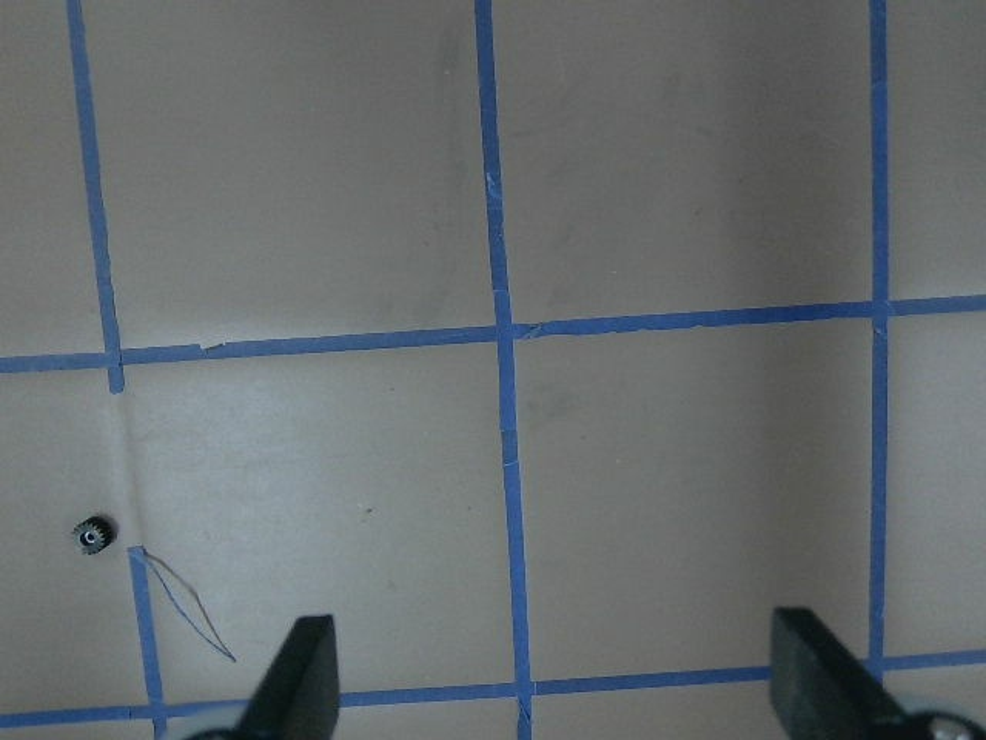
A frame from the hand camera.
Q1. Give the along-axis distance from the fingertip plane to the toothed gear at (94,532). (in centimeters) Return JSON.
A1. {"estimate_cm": 28.6}

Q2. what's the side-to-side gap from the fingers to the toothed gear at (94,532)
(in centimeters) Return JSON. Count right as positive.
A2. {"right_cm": -26.8}

